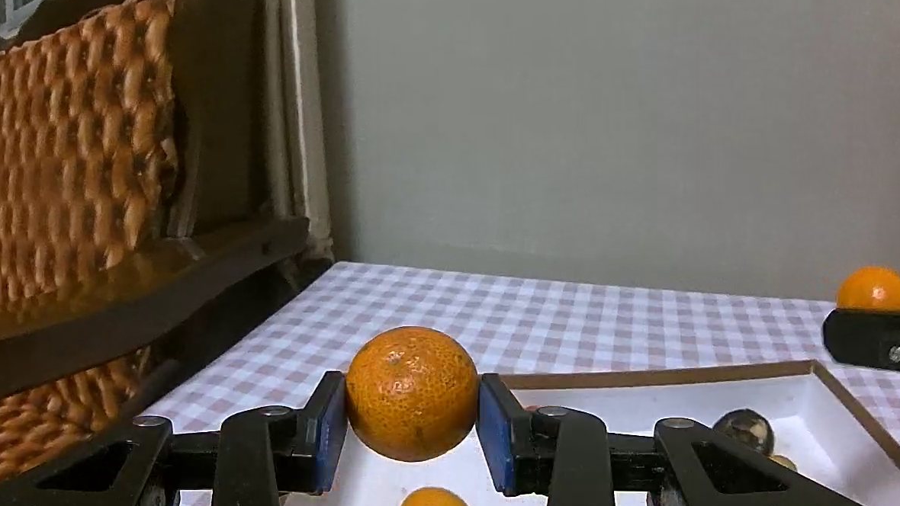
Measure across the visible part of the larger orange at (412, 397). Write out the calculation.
True size ~ 3.6 cm
Edge pixels: (412, 326), (412, 460)
Apparent size = 460 - 326 = 134 px
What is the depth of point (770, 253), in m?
0.543
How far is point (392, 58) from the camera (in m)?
0.651
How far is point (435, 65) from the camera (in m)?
0.633
